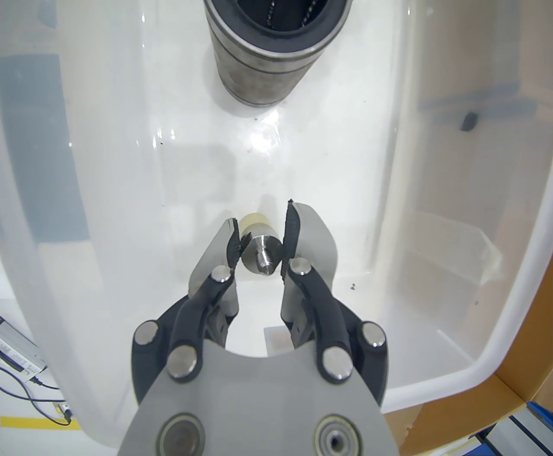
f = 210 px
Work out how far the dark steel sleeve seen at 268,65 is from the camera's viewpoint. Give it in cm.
approximately 7.0 cm
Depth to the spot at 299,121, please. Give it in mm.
approximately 140 mm
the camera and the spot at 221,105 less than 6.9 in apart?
yep
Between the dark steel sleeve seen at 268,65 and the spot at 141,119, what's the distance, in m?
approximately 0.095 m
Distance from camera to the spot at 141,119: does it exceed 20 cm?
nope
